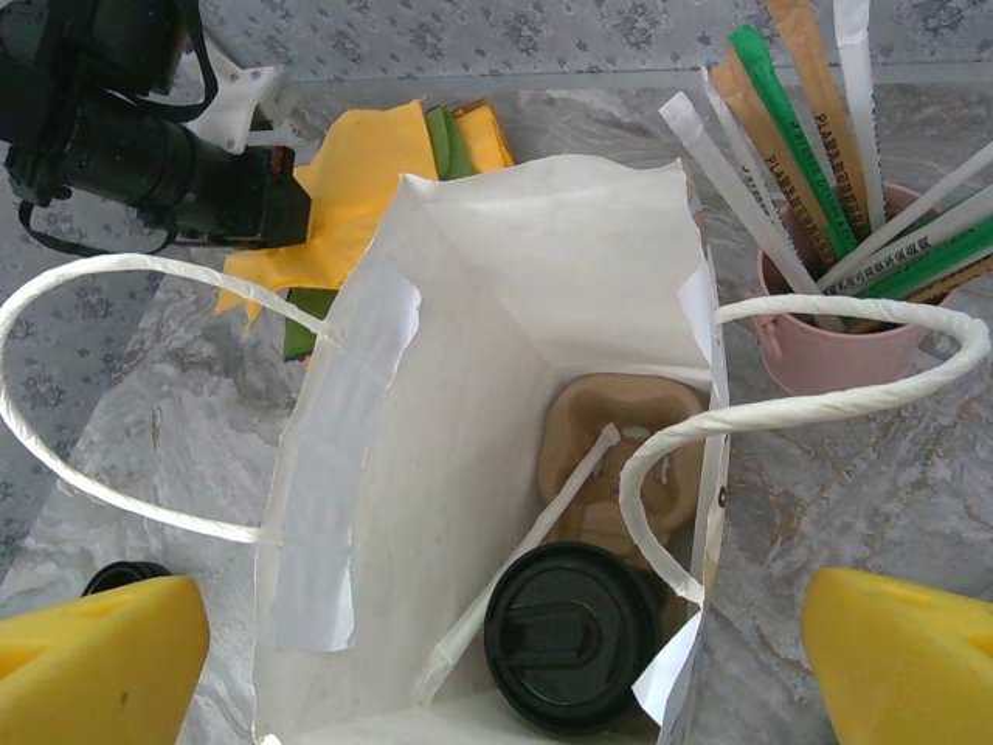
To reach the wrapped straw located at [542, 525], which vertical direction in the picture must the bag located at [464, 405] travel? -> down
Does the brown carrier located at [622, 443] fall inside a 21 centimeters radius around the gripper's fingertips? -> No.
For reaching the brown carrier located at [622, 443], does the black-lidded cup located at [571, 635] go up or down in the picture? -> up
Horizontally, relative to the brown carrier located at [622, 443], is the bag located at [464, 405] left or right in the picture? -> left
Which horizontal direction in the frame should the gripper slide to line up with the wrapped straw located at [542, 525]? -> right
What is the depth of the brown carrier located at [622, 443] relative to the black-lidded cup located at [571, 635], as seen from the camera: farther or closer? -> farther
Are the gripper's fingertips right or left of the black-lidded cup located at [571, 635] from this viewpoint? -> left
